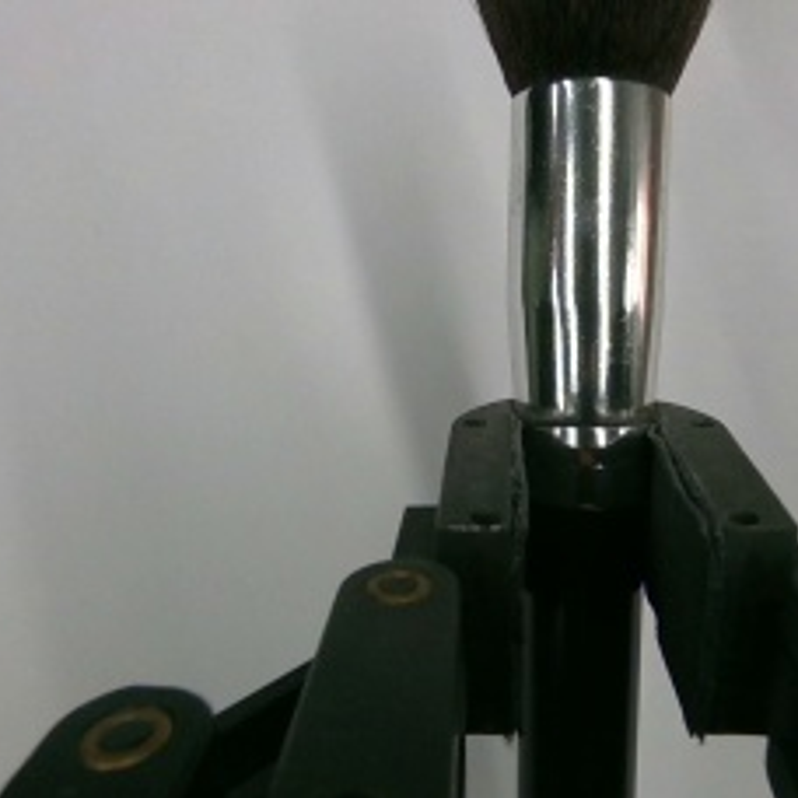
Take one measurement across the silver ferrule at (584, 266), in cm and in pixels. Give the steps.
Actual span: about 3.8 cm
Endpoints: (578, 427), (592, 77)
Apparent span = sqrt((592 - 578)^2 + (427 - 77)^2) = 350 px
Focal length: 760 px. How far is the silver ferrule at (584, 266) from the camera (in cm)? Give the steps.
Depth = focal length * actual span / apparent span = 760 * 3.8 / 350 = 8.3 cm
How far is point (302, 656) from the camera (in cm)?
15.7
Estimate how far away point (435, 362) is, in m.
0.172
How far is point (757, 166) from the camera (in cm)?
19.2
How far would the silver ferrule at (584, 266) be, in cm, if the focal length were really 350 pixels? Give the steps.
Depth = focal length * actual span / apparent span = 350 * 3.8 / 350 = 3.8 cm
